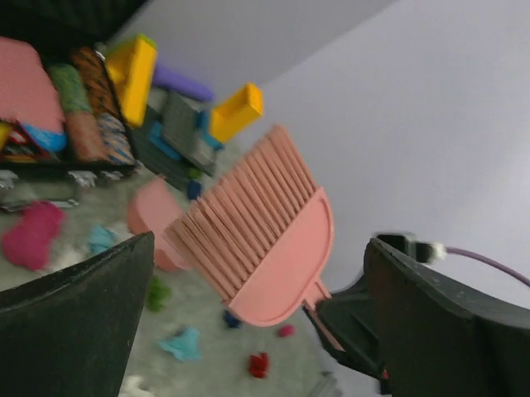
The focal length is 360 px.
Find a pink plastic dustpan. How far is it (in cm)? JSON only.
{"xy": [153, 208], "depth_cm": 57.1}
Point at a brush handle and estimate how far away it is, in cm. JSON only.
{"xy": [316, 294], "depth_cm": 28.9}
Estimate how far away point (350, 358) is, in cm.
31.2
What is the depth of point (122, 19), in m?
0.526
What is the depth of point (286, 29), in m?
0.720
